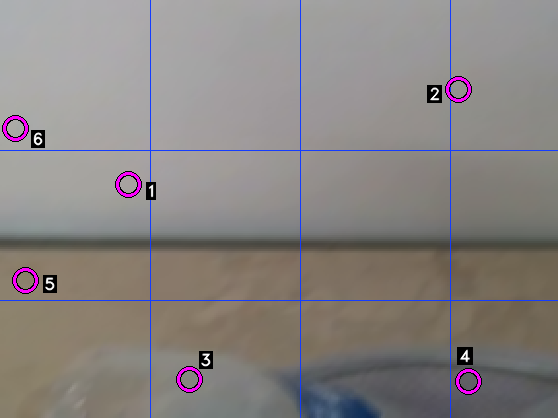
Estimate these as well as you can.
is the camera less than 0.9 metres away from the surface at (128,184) yes
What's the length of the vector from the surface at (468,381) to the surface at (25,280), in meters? 0.471 metres
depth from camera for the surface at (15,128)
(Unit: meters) 0.526 metres
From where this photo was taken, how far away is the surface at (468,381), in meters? 0.212 metres
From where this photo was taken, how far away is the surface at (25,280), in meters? 0.594 metres
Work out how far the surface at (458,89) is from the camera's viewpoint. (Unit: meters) 0.447 metres
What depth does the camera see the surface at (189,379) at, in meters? 0.142 metres
